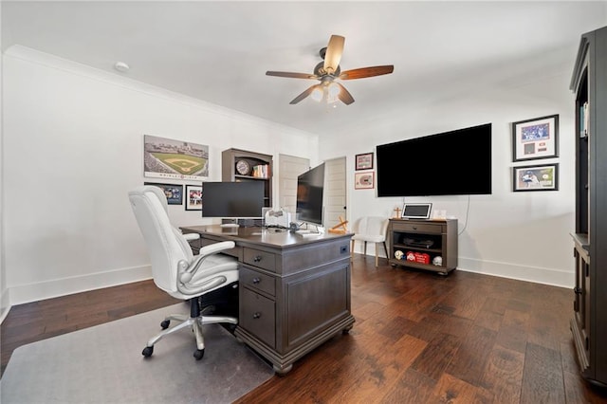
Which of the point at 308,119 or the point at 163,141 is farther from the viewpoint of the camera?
the point at 308,119

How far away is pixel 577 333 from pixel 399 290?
1379 mm

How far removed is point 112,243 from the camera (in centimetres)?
299

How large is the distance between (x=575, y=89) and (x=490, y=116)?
1725mm

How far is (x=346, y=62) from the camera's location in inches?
106

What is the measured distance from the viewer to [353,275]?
132 inches

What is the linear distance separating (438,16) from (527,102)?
206cm

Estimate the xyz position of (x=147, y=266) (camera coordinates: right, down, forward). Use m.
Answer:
(-2.15, 0.88, 3.24)

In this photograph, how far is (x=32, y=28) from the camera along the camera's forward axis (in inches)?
85.4

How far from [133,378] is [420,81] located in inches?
161

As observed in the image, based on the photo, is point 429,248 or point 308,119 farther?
point 308,119

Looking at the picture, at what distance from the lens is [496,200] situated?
130 inches

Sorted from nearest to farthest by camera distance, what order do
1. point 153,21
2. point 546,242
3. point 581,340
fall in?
1. point 581,340
2. point 153,21
3. point 546,242

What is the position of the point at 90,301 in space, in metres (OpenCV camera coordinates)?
(-2.26, 1.05, 2.49)

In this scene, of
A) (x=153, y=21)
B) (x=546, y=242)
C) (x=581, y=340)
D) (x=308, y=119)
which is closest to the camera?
(x=581, y=340)

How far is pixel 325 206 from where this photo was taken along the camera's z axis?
5.64 meters

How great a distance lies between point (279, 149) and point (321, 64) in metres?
2.65

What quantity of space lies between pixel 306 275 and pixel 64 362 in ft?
5.43

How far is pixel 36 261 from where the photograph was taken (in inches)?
99.7

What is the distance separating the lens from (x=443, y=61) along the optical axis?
2.70 meters

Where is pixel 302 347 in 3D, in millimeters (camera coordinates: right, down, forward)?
(-9, 923, 1491)

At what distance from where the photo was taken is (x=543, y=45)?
2.44 meters
